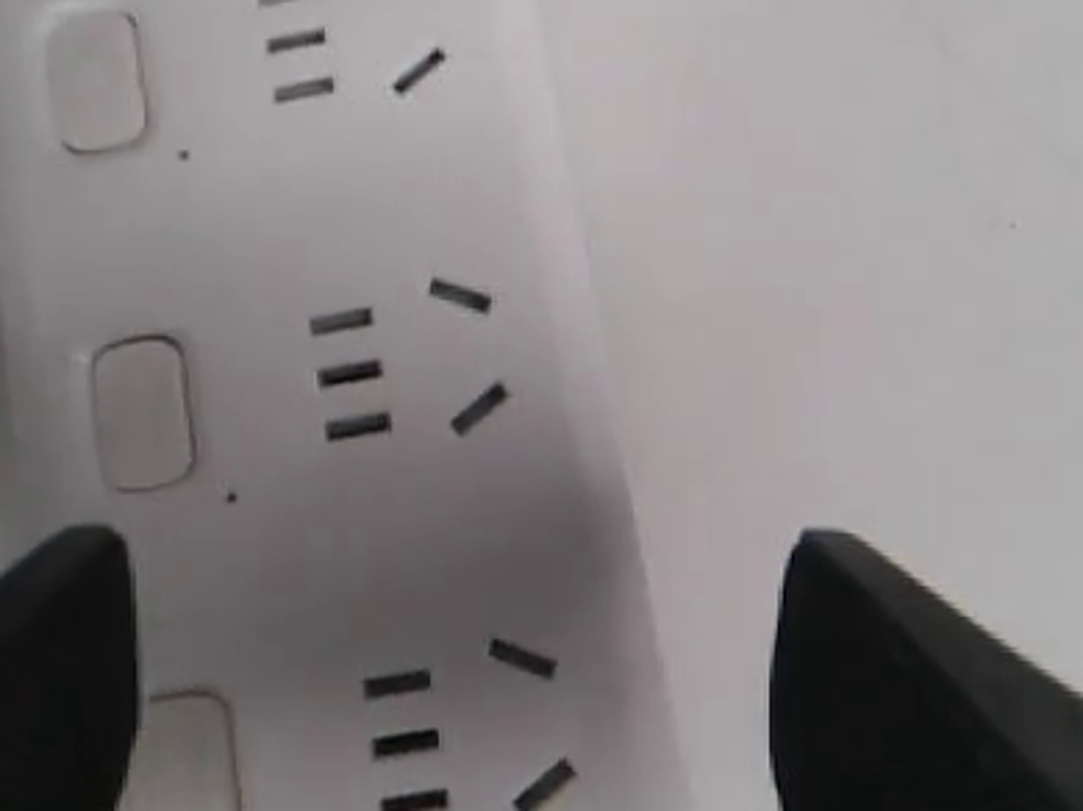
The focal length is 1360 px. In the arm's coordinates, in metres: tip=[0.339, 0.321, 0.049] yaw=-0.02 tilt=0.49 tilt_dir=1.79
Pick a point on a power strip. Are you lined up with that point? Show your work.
Power strip: pixel (292, 262)
Where the gripper would land: (481, 655)
Error right in the picture ≈ -0.023 m
Error up in the picture ≈ 0.045 m
Picture right, in the arm's axes = (cos(yaw), sin(yaw)) = (cos(-0.02), sin(-0.02)) = (1.000, -0.020)
Picture up, in the arm's axes = (-sin(yaw), cos(yaw)) = (0.020, 1.000)
Move = error right × picture right + error up × picture up = -0.023 × (1.000, -0.020) + 0.045 × (0.020, 1.000) = (-0.022, 0.045) m
New position = tip + move = (0.339, 0.321) + (-0.022, 0.045) = (0.317, 0.366) m
Distance to move = √((-0.022)² + 0.045²) = 0.050 m
Lined up (within 0.02 m)? 0.050 ≥ 0.02, so no
